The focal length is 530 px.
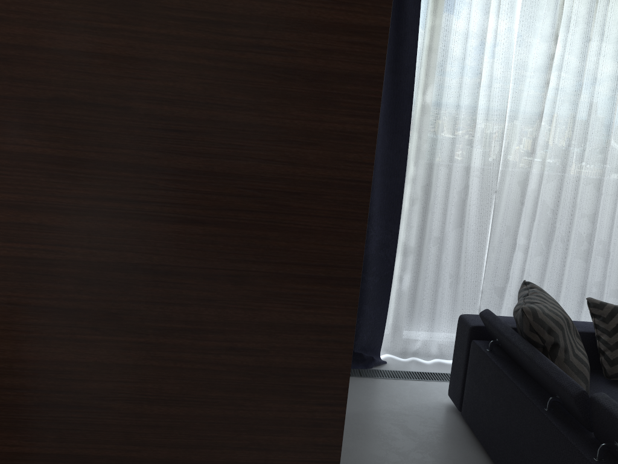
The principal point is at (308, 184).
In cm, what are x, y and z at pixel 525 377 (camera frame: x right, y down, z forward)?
(93, 83, 229)

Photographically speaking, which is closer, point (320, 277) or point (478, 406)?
point (320, 277)

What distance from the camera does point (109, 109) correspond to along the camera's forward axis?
1.39m

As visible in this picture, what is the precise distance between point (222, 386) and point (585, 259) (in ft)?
9.00

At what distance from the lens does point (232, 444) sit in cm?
154

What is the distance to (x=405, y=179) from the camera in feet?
10.6

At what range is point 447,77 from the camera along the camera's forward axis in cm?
323

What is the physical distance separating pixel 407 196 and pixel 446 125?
493 mm

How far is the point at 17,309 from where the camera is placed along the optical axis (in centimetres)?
144

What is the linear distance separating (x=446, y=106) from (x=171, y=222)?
88.6 inches

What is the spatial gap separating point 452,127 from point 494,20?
0.67 meters

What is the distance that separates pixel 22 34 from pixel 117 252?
1.99ft

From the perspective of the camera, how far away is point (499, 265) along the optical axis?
3379 millimetres

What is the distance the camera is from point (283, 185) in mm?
1460

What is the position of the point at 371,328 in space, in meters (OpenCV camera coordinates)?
(0.38, 0.89, 3.28)

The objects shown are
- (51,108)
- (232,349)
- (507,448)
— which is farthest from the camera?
(507,448)

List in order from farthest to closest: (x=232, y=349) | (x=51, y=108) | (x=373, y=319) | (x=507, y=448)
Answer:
(x=373, y=319) > (x=507, y=448) > (x=232, y=349) > (x=51, y=108)

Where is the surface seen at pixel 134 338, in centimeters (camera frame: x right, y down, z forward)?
(-48, 43, 147)

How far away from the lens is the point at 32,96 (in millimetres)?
1372

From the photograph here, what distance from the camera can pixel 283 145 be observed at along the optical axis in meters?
1.45

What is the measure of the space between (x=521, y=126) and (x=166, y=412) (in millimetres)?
2689

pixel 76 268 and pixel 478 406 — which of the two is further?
pixel 478 406

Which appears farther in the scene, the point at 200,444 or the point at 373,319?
the point at 373,319
